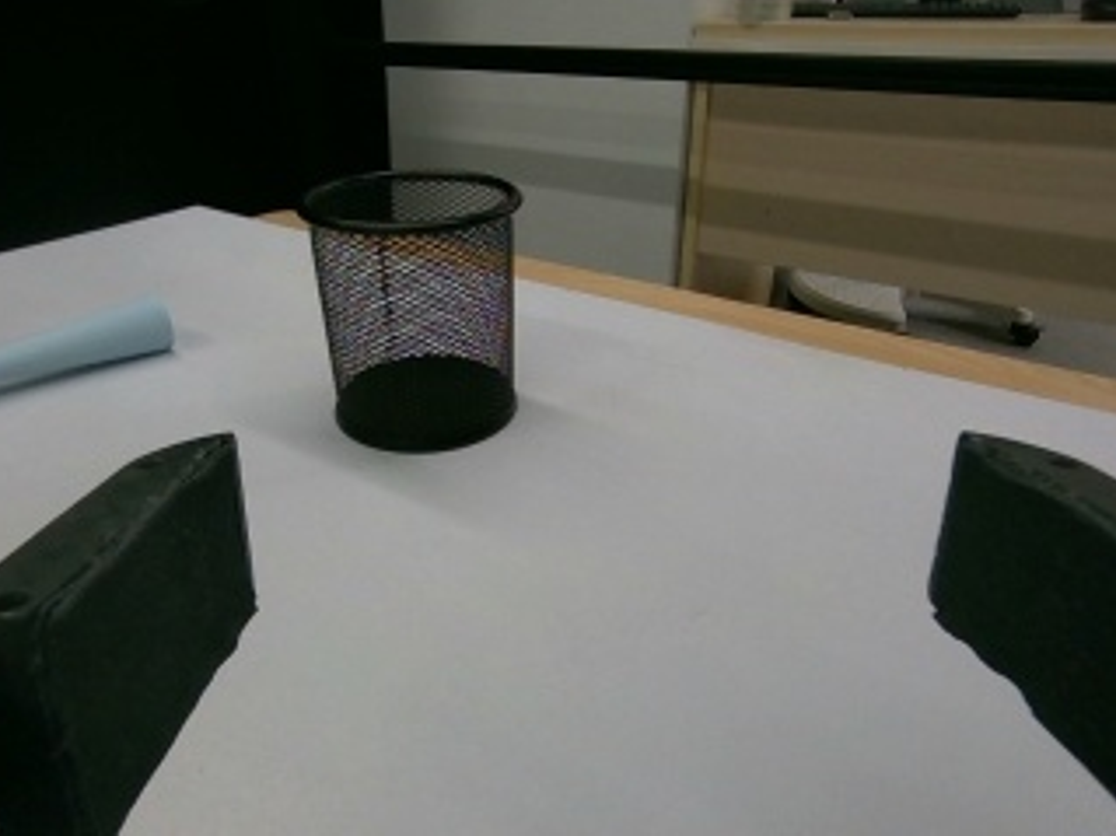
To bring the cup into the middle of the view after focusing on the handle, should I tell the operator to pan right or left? Right
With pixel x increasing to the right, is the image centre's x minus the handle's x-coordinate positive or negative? Positive
